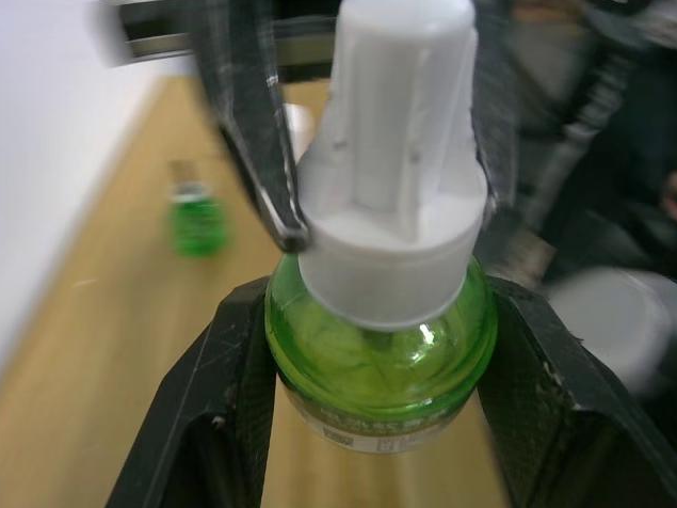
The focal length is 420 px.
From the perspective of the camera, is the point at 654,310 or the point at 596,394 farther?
the point at 654,310

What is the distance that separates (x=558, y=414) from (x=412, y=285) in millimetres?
28

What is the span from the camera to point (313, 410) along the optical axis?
69 mm

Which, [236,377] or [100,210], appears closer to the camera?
[236,377]

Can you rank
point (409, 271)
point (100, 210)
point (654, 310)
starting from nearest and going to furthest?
point (409, 271), point (654, 310), point (100, 210)

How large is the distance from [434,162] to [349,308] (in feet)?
0.076

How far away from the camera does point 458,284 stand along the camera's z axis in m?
0.062

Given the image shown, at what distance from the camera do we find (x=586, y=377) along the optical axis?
0.197 ft

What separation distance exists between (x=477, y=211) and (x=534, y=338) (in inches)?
1.00

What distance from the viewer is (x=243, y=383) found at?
6.2cm

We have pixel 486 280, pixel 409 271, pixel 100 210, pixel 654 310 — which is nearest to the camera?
pixel 409 271

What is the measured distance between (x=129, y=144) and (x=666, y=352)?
0.498 metres

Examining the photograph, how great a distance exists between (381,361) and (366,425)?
11 millimetres

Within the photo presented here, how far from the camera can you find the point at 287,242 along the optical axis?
0.195 feet

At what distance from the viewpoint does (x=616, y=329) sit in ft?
0.942

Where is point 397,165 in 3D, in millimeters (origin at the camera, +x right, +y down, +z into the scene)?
(7, -11, 51)

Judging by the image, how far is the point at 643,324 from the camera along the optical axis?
273 mm

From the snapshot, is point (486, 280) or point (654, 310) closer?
point (486, 280)

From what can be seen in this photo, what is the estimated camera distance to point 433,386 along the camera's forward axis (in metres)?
0.066

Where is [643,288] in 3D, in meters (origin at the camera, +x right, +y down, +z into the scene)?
(0.215, 0.024, 0.292)

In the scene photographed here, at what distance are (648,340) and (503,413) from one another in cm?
26.0

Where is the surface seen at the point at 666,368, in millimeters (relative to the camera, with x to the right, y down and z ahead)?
(206, 72, 261)

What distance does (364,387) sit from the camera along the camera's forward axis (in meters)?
0.065
